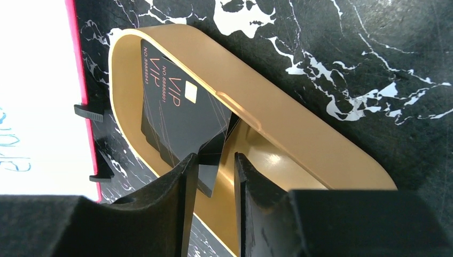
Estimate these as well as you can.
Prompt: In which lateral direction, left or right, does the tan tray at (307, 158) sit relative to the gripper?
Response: Right

